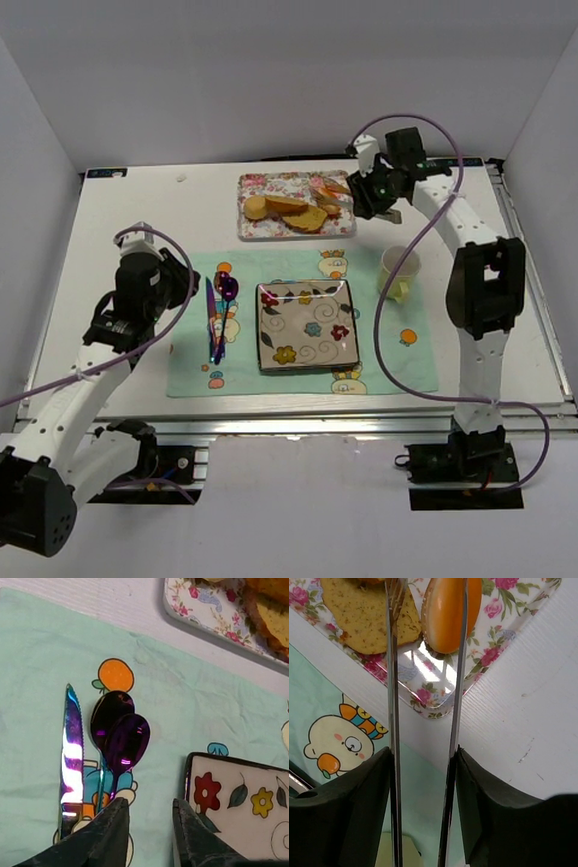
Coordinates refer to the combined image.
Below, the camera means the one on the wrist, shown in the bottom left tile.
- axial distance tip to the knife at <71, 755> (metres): 0.115
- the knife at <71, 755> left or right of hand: left
